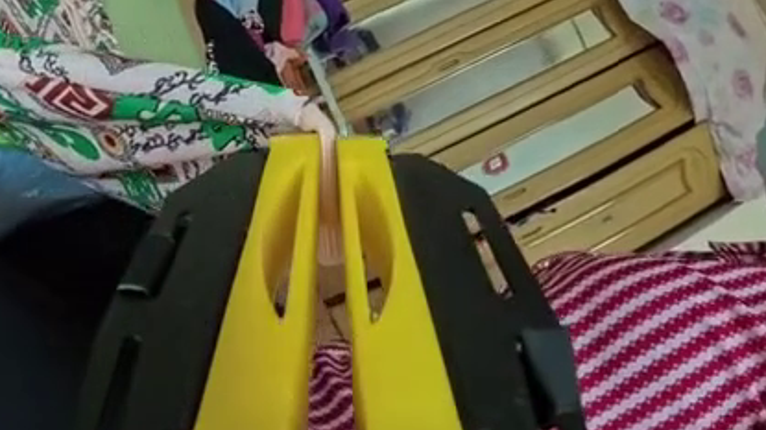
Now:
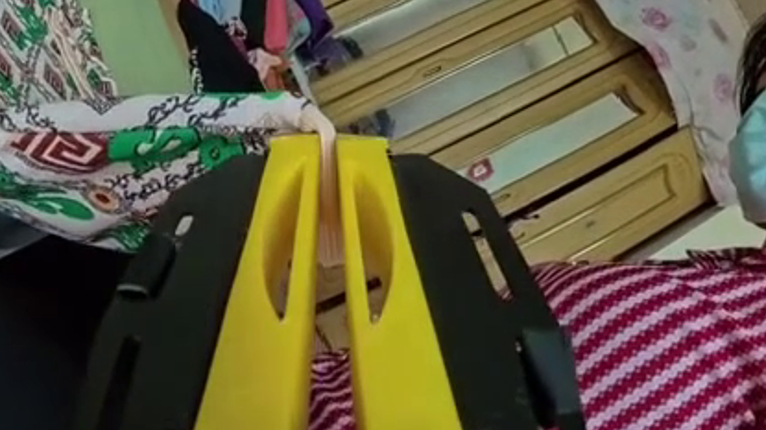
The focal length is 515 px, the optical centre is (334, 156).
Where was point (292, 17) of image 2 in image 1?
[309, 10]
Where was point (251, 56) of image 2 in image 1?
[268, 49]
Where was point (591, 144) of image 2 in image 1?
[608, 139]
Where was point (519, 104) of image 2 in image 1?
[536, 98]
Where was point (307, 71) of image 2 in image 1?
[324, 63]
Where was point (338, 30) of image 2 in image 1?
[355, 22]
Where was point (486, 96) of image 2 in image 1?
[502, 89]
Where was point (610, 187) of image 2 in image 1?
[627, 181]
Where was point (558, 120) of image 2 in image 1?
[575, 114]
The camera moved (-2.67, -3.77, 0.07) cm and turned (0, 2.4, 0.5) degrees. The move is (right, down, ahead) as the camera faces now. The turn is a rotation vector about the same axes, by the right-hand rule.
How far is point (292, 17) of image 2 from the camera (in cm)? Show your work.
In image 1: (309, 10)
Lens distortion: small
Without the rotation = (309, 10) rotated by (0, -2.4, -0.5) degrees = (286, 10)
Parallax in y = 10 - 17 = -7 px, too small to triangulate
Estimated depth ≈ 202.6 cm
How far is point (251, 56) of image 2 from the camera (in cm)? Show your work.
In image 1: (268, 49)
Lens distortion: small
Without the rotation = (268, 49) rotated by (0, -2.4, -0.5) degrees = (245, 49)
Parallax in y = 49 - 56 = -7 px, too small to triangulate
Estimated depth ≈ 189.6 cm
